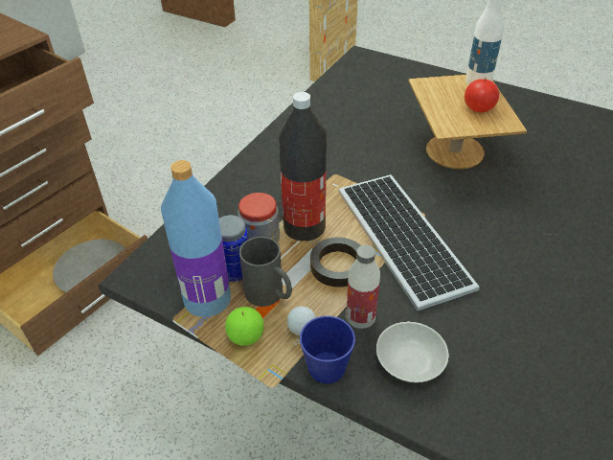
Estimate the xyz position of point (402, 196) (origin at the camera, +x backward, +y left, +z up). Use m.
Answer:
(-1.287, -0.208, 0.071)

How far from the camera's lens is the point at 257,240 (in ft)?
3.523

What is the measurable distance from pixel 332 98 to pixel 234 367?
87.9 centimetres

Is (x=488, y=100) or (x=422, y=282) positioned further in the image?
(x=488, y=100)

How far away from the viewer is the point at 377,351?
99.0 cm

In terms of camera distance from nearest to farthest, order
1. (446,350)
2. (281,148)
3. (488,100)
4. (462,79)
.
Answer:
(446,350)
(281,148)
(488,100)
(462,79)

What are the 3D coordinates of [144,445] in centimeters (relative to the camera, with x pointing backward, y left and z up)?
(-168.9, 46.0, -60.9)

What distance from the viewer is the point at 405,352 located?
101.8 centimetres

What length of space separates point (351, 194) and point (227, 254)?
13.51 inches

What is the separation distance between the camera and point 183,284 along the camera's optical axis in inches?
40.68

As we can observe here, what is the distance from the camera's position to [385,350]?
1.013 meters

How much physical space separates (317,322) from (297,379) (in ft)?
0.337

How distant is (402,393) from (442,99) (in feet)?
2.274

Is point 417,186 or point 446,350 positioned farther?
point 417,186

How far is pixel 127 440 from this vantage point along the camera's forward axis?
170.0cm

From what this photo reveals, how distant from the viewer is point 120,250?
220.1 cm

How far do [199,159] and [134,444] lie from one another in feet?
4.323

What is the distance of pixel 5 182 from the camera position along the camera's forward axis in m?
1.720

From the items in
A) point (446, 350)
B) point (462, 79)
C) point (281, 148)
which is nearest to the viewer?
point (446, 350)

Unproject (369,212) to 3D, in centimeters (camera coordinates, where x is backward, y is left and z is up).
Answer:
(-125.7, -13.2, 3.7)

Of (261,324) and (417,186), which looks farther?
(417,186)

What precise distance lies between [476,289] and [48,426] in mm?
1317

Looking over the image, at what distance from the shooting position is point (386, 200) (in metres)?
1.278
